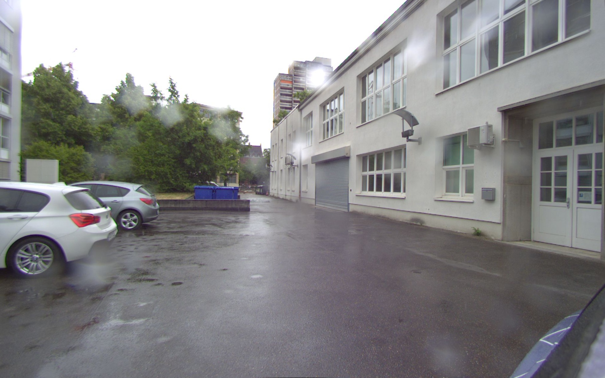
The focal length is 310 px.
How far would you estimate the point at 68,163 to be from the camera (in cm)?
2136

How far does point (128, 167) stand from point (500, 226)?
22038mm

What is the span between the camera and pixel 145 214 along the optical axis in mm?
9986

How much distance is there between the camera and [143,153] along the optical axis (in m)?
22.3

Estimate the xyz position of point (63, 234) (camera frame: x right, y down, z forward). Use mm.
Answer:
(-3719, 746, 4950)

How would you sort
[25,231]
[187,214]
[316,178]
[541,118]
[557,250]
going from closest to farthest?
1. [25,231]
2. [557,250]
3. [541,118]
4. [187,214]
5. [316,178]

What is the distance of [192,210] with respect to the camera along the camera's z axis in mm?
15458

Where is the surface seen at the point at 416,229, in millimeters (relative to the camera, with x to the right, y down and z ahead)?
(3952, 1417, 10463)

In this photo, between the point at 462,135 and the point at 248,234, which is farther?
the point at 462,135

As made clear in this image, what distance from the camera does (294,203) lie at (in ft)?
88.1

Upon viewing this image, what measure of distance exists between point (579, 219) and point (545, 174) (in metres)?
1.49

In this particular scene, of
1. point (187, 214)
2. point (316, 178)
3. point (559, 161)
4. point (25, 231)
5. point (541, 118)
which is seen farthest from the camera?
point (316, 178)

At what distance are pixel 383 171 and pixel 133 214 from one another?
1091 centimetres

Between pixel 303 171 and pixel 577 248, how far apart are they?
2204 cm

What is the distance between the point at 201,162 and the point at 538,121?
2462 cm

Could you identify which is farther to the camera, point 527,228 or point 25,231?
point 527,228

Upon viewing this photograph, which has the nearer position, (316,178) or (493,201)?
(493,201)

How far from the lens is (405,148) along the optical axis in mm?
13601

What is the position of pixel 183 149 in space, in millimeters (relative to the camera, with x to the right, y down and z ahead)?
(-9313, -2789, 25359)

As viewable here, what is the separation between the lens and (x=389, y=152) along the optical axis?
15.3 meters

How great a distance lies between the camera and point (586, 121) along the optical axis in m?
9.44

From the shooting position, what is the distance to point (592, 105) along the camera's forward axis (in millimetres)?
7244

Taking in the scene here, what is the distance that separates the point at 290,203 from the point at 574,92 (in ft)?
70.3
